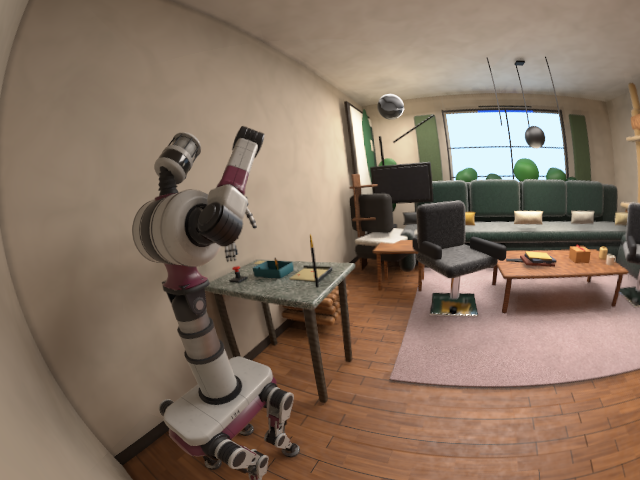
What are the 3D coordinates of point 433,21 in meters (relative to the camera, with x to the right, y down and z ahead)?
(1.084, -2.087, 1.639)

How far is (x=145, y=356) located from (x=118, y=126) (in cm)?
126.8

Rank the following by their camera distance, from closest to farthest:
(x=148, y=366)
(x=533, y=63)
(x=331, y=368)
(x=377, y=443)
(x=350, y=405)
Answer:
(x=377, y=443), (x=148, y=366), (x=350, y=405), (x=331, y=368), (x=533, y=63)

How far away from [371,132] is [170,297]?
4651 mm

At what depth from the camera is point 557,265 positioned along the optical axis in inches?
67.93

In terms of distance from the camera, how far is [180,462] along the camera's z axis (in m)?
0.890

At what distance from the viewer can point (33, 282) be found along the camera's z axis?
1.949 feet

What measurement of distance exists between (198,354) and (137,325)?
0.647 metres

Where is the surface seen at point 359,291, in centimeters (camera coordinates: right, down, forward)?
(47.7, 62.2, 302.5)

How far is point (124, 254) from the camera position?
105.6cm

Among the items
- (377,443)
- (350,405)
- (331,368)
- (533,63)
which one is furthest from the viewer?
(533,63)

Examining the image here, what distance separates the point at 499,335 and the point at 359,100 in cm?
438.3

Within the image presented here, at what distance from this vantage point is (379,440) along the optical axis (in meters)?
1.052

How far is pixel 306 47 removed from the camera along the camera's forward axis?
2198mm

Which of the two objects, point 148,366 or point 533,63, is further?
point 533,63

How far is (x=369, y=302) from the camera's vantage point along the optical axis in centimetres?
270.8

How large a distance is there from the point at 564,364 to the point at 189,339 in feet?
7.425

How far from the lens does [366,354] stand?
184.3 cm

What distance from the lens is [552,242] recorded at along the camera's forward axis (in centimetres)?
247.4

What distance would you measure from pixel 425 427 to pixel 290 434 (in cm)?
76.2

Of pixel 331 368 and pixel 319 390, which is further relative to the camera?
pixel 331 368

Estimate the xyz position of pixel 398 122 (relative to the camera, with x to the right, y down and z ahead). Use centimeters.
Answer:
(153.3, -229.4, 447.9)

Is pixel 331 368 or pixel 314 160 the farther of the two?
pixel 314 160
